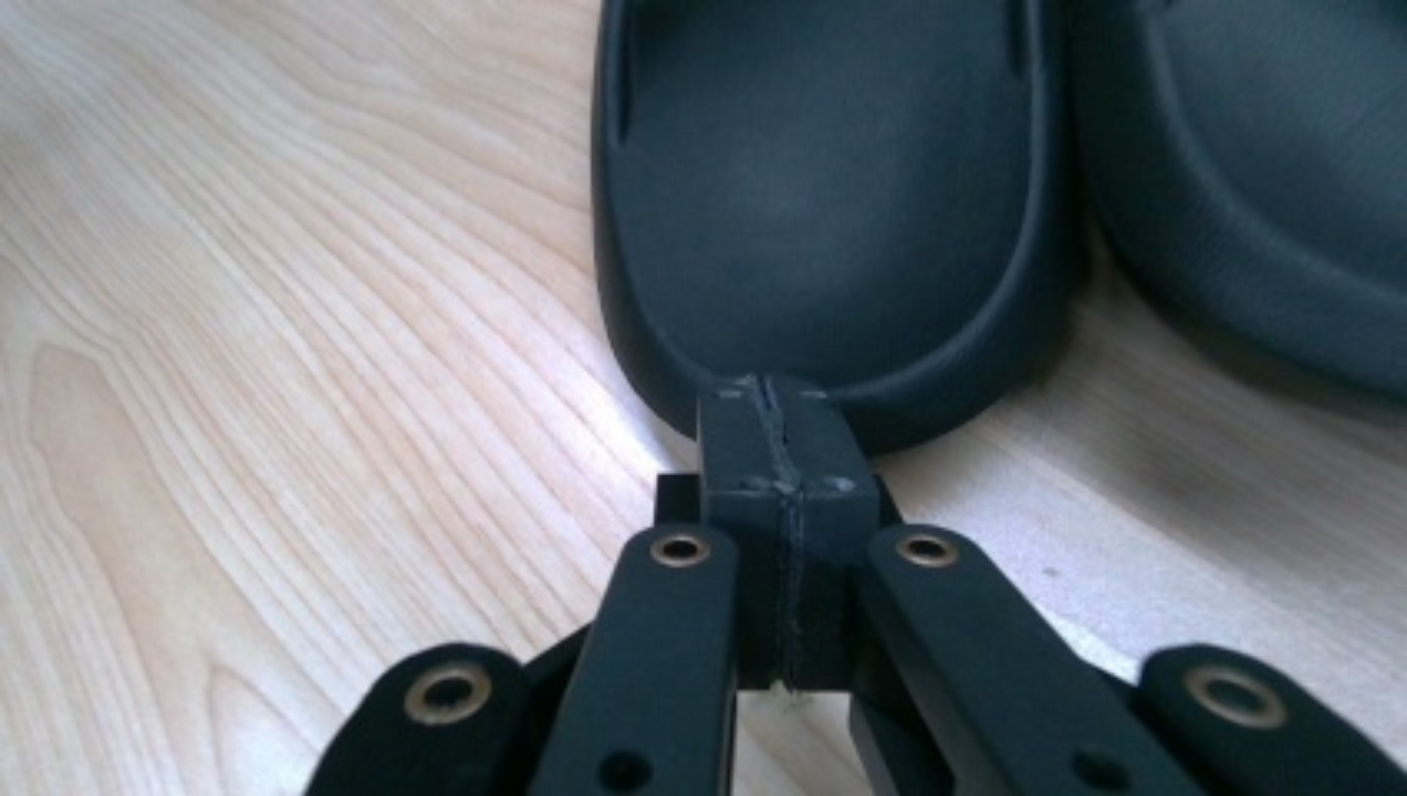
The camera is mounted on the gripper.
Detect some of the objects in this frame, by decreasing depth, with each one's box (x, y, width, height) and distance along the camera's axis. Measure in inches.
black rubber slipper: [594, 0, 481, 454]; 5.1 in
black rubber slipper: [1072, 0, 335, 401]; 3.8 in

